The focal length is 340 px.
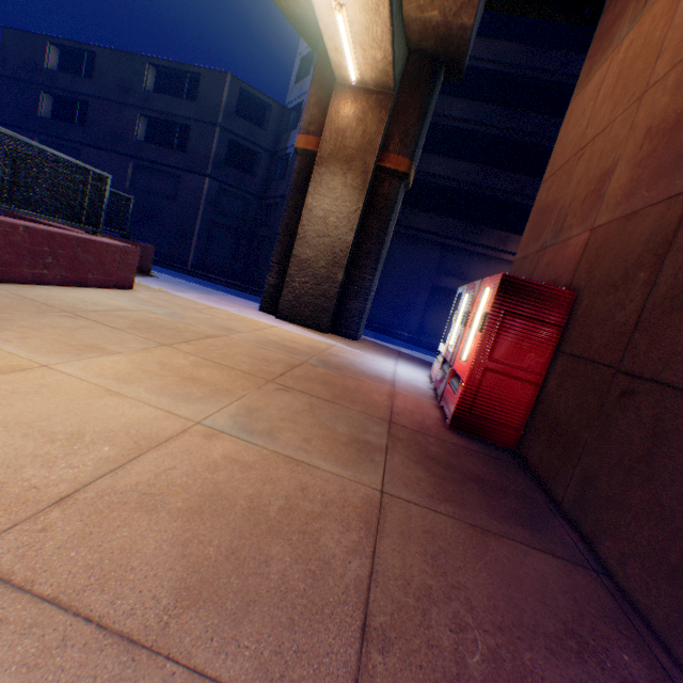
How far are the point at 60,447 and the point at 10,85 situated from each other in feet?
113

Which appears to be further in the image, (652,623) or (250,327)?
(250,327)

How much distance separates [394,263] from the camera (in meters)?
20.0

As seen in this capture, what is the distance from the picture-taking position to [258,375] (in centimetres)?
430

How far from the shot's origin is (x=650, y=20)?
166 inches

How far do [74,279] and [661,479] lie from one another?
8.14 m

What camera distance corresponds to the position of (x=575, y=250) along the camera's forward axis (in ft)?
14.1

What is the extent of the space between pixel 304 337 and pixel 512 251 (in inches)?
611

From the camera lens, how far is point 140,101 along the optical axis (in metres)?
21.5

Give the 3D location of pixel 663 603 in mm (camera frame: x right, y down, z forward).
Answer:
(1768, 1440, 1877)

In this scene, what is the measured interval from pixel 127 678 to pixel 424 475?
232 cm

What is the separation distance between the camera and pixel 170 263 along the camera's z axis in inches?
850

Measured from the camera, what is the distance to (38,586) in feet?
4.09

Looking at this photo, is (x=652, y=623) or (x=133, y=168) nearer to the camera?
(x=652, y=623)

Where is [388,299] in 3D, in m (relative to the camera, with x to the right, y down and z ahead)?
(2.82, -2.50, 20.27)

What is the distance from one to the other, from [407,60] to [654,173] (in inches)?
304

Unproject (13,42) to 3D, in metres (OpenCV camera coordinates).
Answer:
(-21.79, -19.87, 22.67)

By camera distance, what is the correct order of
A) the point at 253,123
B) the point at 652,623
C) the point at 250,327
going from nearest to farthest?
the point at 652,623
the point at 250,327
the point at 253,123

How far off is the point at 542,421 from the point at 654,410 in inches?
59.8

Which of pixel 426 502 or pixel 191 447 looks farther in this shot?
pixel 426 502

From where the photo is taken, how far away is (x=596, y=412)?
2.94 meters

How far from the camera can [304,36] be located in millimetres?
9031

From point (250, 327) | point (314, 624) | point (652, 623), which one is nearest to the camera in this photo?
point (314, 624)
